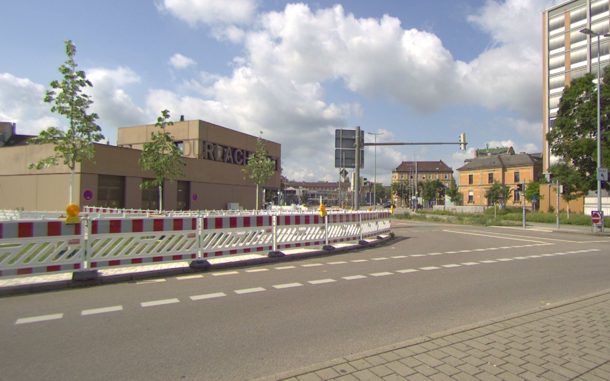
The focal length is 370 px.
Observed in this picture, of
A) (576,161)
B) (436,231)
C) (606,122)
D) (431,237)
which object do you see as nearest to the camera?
(431,237)

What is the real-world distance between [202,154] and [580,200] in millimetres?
54604

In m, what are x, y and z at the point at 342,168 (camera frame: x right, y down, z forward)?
(2.41, -1.31, 23.30)

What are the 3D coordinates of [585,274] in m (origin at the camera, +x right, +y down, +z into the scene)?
(5.44, 1.57, 6.93)

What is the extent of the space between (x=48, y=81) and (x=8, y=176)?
16850 millimetres

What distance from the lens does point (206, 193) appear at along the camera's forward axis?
29.8 m

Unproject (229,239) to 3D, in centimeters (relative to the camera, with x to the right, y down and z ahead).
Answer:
(-290, 181, 1422)

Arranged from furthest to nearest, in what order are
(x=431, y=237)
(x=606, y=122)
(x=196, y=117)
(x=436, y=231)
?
1. (x=606, y=122)
2. (x=196, y=117)
3. (x=436, y=231)
4. (x=431, y=237)

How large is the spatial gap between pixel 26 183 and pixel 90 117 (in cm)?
1554

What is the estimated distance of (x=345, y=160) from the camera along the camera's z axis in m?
23.3

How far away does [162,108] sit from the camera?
55.3 feet

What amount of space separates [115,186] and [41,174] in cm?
385

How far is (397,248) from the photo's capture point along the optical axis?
11.5 meters

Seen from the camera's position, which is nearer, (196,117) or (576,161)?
(196,117)

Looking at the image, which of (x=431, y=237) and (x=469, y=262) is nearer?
(x=469, y=262)

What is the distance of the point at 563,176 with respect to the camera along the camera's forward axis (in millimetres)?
37064

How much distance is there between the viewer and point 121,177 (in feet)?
75.6

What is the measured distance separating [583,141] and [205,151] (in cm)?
3873

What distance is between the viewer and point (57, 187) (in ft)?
69.4

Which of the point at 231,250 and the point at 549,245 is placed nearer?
the point at 231,250

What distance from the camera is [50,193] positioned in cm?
2129

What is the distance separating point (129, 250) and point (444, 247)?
9.66 metres

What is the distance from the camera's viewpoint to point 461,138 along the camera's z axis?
25390 millimetres
